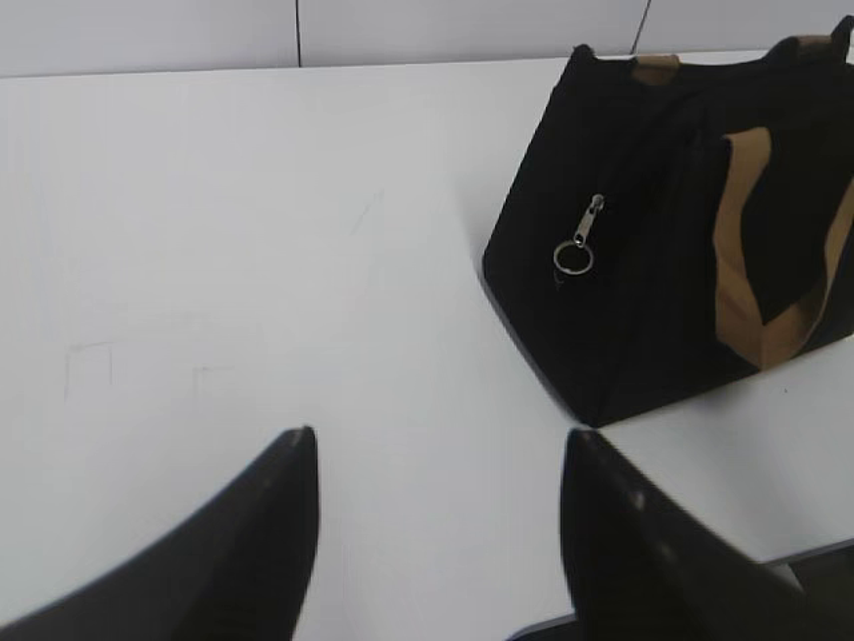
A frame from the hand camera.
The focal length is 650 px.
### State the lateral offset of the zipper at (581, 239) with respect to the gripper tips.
right 7.6 centimetres

